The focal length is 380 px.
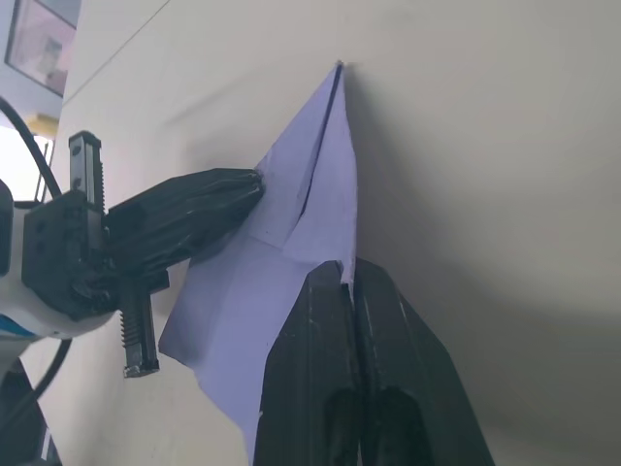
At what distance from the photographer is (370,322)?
0.224 feet

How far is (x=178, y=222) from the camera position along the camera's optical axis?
161mm

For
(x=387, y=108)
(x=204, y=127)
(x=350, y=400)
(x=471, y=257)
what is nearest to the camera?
(x=350, y=400)

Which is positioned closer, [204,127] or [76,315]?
[76,315]

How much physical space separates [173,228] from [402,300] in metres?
0.118

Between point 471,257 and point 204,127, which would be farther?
point 204,127

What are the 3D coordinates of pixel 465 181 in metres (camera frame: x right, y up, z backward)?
(0.043, 0.014, -0.105)

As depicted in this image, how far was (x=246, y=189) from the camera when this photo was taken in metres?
0.163

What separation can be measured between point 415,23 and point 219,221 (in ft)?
0.352

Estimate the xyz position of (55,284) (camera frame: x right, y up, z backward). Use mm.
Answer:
(-109, -24, -161)

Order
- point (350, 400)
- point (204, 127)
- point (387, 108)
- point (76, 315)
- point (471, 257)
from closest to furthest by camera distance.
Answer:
point (350, 400) → point (471, 257) → point (387, 108) → point (76, 315) → point (204, 127)

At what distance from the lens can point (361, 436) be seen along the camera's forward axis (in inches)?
2.50

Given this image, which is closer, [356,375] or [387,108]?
[356,375]

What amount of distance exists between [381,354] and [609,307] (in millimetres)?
55

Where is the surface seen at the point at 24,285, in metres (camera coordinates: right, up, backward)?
(-0.124, -0.024, -0.163)

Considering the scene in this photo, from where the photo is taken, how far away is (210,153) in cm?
22.6

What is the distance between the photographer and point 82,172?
17.9 centimetres

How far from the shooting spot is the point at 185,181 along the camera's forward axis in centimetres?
16.8

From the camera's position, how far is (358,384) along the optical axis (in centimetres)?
6.2

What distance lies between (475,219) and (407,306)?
1.65 inches

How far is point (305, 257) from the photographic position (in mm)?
132

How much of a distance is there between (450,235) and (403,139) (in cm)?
3.7

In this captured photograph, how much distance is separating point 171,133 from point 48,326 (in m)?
0.156
